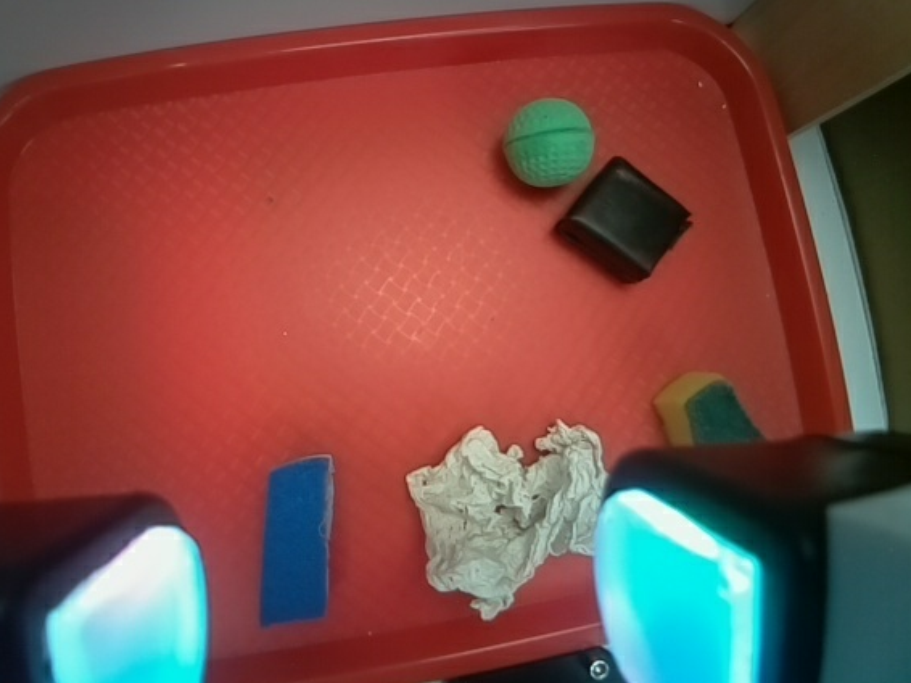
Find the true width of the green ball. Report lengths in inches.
Around 1.7 in.
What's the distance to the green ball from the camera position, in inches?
Around 9.9 in.
